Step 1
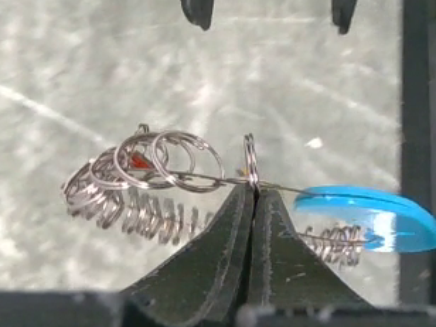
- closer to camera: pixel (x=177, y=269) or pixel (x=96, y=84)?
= pixel (x=177, y=269)
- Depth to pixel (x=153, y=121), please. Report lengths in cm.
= 48.5
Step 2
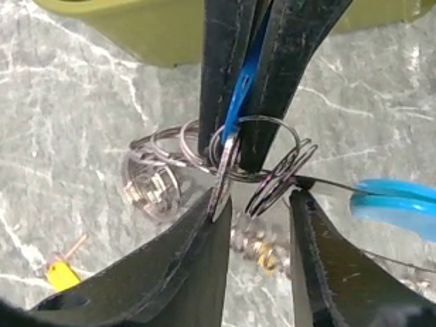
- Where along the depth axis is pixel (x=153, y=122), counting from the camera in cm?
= 57.6
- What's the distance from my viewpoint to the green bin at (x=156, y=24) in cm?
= 46.5
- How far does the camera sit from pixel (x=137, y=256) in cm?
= 9.8
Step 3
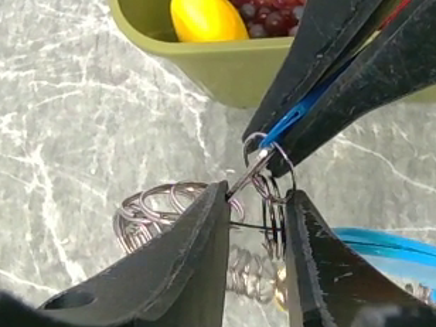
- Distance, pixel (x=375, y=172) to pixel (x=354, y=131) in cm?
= 4.7
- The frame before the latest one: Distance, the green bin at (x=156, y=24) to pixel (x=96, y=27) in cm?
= 5.1
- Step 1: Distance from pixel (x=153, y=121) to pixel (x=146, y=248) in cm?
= 10.8
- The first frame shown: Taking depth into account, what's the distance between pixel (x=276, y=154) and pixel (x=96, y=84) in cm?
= 16.9
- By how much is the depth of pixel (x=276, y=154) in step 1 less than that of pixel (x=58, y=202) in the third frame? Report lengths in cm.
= 14.2
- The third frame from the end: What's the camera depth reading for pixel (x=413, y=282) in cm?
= 44.2
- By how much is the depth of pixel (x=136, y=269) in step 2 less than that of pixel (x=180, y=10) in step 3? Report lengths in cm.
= 39.3
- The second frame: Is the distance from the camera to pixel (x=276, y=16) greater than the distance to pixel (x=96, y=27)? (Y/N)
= N
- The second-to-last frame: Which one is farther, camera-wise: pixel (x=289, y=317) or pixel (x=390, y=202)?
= pixel (x=289, y=317)
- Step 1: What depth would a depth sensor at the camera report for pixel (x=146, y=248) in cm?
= 46.0
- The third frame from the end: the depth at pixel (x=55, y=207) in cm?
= 47.3
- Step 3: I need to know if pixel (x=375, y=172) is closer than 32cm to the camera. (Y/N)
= N
